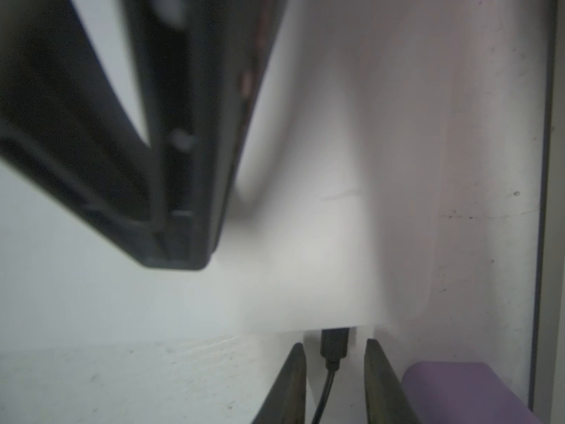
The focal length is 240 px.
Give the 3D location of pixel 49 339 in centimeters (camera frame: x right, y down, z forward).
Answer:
(-7.4, 3.8, 8.6)

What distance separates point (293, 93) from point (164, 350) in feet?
0.32

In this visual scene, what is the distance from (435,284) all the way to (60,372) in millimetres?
148

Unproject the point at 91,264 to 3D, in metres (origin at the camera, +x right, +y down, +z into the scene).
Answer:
(-0.058, 0.015, 0.081)

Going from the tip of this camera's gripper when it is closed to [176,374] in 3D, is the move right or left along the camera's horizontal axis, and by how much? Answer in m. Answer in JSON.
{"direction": "left", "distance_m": 0.053}

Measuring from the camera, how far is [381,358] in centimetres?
7.0

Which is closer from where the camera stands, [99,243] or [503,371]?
[99,243]

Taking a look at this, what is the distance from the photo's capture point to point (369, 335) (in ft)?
0.32

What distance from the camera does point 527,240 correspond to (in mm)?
92

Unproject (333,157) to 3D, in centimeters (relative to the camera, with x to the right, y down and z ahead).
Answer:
(1.7, -1.7, 7.7)

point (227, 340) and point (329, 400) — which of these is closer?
point (329, 400)

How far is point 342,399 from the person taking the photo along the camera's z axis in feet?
0.33

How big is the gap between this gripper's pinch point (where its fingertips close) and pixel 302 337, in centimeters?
0.7

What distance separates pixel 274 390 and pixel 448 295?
8.1 cm

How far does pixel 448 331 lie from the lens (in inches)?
3.86

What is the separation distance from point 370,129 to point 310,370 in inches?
3.65

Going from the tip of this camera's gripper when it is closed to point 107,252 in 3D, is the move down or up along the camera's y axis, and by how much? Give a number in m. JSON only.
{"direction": "up", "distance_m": 0.041}

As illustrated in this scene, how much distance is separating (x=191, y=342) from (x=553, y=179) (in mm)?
156

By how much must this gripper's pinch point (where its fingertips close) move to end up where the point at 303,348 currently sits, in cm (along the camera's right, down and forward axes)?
(-0.3, 0.0, 0.4)

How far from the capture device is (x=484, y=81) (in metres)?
0.08

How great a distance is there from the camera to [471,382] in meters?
0.09

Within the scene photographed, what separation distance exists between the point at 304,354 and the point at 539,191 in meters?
0.12

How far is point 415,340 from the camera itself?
98 millimetres

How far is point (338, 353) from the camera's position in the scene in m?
0.09

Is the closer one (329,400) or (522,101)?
(329,400)
